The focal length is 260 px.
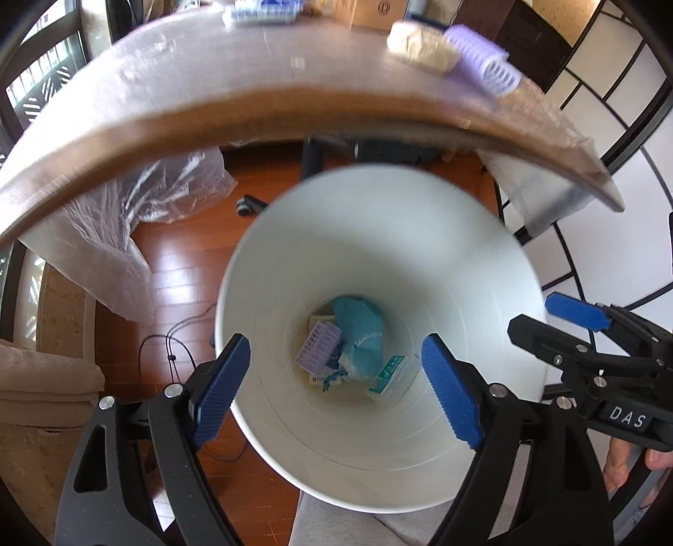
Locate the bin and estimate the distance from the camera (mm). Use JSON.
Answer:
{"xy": [475, 269], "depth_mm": 249}

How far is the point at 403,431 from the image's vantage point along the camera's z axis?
24.4 cm

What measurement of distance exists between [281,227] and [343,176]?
0.066 meters

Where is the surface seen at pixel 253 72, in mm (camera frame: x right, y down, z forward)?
(-37, -93, 88)

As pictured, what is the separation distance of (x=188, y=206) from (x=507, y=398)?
0.613 metres

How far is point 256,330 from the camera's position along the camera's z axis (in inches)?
7.43

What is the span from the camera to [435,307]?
32.3 centimetres

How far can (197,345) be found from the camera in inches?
30.87

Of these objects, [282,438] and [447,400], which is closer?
[447,400]

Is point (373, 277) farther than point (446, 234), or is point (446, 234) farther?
point (373, 277)

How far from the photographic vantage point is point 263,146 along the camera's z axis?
1089mm

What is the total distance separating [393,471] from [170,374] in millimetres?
862

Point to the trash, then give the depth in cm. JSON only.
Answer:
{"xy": [357, 339], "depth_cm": 35.5}

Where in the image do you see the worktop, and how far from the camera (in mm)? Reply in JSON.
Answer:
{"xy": [202, 71], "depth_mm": 86}

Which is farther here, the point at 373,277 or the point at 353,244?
the point at 373,277

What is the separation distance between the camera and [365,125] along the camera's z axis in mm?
89

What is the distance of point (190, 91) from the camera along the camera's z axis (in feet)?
0.256

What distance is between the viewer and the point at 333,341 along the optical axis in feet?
1.139

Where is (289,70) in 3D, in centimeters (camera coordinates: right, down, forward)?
(-2.1, -9.6, 9.2)

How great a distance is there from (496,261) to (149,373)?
3.373 feet
